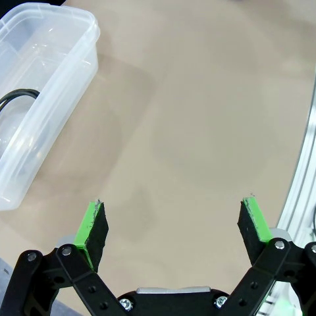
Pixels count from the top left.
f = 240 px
which is nearer, the point at (29, 270) or the point at (2, 30)
Answer in JSON.
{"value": "point at (29, 270)"}
What is the distance between the point at (2, 30) and the point at (154, 113), measured point to point (cm)? Answer in JSON.
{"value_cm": 32.4}
Are the camera and the point at (106, 10) separated by more than 89 cm? Answer in JSON.
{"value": false}
How much farther away does the point at (154, 113) sit than the point at (236, 277) (cm)? Answer in JSON.
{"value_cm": 6.7}
Tell me the distance from the viewpoint to the point at (77, 30). Report lengths in cm. Answer in JSON.
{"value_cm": 33.1}
I want to know how far the point at (0, 110) is from the camera. Report lengths in cm. Answer in JSON.
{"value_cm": 35.8}
